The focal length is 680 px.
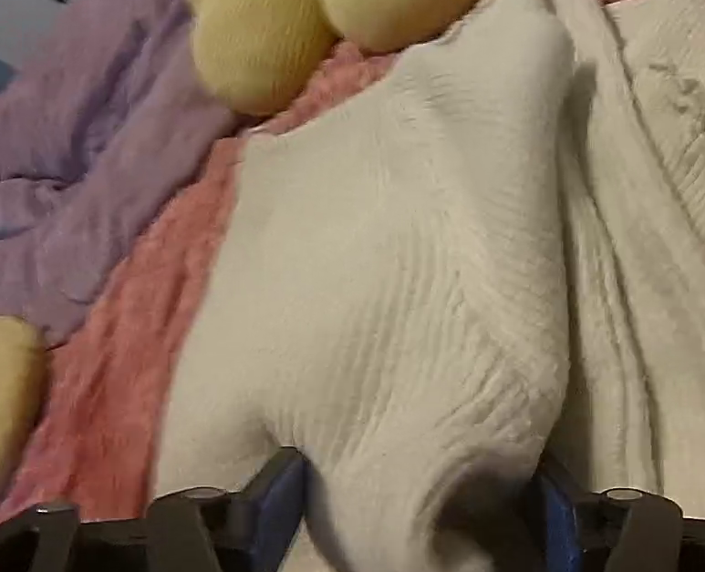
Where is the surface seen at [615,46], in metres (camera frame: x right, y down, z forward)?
(0.079, -0.074, 0.187)

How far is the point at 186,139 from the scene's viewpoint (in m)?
0.624

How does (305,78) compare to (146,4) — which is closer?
(305,78)

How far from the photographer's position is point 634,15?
194mm

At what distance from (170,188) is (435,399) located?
560 millimetres

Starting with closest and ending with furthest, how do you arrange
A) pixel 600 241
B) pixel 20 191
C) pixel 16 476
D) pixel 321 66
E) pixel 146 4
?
1. pixel 600 241
2. pixel 321 66
3. pixel 16 476
4. pixel 146 4
5. pixel 20 191

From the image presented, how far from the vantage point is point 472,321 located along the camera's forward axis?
132 millimetres

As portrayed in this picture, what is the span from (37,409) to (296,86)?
47.3cm

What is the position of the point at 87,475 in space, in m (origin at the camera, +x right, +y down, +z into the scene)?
(-0.198, 0.138, 0.462)

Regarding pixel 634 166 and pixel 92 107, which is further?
pixel 92 107

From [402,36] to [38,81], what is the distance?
2.978 ft

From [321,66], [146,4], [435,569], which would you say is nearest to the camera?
[435,569]

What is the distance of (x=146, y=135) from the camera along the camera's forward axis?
2.176ft

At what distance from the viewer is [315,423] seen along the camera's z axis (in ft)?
0.458

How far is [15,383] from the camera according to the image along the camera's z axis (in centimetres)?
69.5

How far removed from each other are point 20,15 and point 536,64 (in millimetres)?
2478

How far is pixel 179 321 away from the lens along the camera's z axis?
0.460m

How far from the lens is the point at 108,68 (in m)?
0.868

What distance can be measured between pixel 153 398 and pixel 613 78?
354 millimetres

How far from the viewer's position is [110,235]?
0.698 meters

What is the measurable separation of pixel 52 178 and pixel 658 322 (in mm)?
1055

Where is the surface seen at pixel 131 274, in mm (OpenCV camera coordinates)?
(-211, -12, 627)
